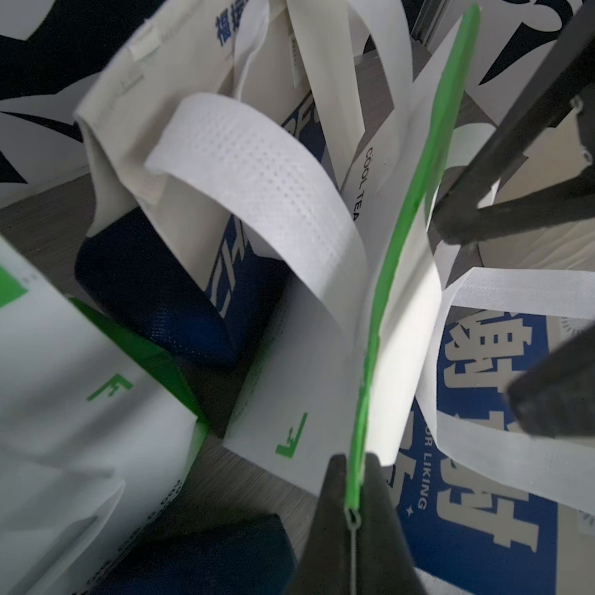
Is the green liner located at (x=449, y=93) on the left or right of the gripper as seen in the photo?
right
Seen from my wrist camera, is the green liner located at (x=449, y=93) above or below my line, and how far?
9.2 cm up
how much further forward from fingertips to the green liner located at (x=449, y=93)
approximately 7.9 cm
